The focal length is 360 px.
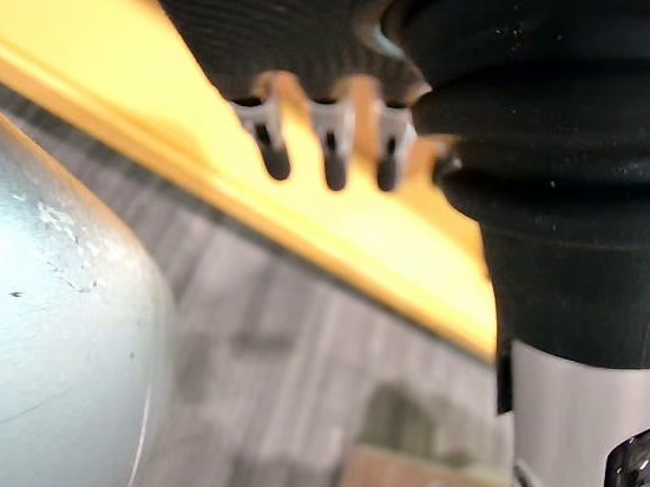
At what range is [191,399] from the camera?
0.548 metres

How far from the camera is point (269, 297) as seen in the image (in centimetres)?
66.3

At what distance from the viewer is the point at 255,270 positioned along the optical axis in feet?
2.170

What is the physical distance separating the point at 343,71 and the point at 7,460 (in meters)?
0.127

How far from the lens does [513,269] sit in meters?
0.065

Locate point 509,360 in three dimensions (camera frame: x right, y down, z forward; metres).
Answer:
(0.041, 0.026, 0.076)

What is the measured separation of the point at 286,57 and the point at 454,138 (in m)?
0.048

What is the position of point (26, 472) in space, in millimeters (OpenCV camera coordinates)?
(-75, 58, 91)

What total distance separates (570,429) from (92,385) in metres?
0.122

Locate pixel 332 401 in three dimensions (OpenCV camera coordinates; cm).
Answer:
(1.5, 30.6, 67.7)

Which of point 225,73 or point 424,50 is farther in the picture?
point 225,73

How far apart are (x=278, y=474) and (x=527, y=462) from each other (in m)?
0.626

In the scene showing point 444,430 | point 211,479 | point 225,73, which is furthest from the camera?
point 444,430

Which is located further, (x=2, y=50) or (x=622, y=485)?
(x=2, y=50)

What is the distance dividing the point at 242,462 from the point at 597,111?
0.655 metres

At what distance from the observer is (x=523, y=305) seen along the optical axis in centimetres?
6.7

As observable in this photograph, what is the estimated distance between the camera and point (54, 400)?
0.317 ft

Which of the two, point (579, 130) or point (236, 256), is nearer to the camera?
point (579, 130)

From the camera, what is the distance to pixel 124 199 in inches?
22.53

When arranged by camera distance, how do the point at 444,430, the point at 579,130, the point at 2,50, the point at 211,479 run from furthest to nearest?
the point at 444,430, the point at 211,479, the point at 2,50, the point at 579,130

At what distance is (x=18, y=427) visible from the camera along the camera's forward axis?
0.089 meters

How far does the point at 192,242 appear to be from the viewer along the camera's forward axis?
61.3 centimetres

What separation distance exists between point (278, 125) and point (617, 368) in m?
0.133
